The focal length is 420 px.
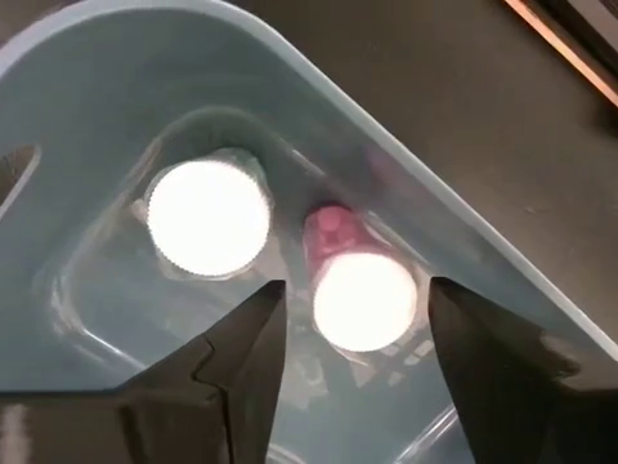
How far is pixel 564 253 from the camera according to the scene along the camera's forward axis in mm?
178

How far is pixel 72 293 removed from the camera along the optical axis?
0.529 ft

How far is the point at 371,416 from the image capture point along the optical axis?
187mm

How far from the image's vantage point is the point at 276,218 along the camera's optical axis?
6.32 inches

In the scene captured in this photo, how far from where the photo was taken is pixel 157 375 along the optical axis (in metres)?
0.061

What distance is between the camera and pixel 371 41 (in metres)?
0.150

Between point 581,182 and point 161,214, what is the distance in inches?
6.50

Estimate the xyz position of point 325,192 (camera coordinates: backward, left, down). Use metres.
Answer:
(-0.159, -0.006, -0.015)

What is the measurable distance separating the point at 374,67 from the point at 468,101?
0.128 ft

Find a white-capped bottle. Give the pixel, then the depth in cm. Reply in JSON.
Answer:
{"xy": [365, 299], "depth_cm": 10.8}

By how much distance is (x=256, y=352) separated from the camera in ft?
0.240

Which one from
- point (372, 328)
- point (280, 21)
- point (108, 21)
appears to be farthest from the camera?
point (280, 21)

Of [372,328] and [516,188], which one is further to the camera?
[516,188]

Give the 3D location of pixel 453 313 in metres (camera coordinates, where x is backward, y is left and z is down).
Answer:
(-0.089, -0.031, 0.018)

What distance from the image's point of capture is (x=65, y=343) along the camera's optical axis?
16.3 cm

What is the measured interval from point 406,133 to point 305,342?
0.307ft

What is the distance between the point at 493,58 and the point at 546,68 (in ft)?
0.073

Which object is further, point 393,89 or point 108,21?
point 393,89
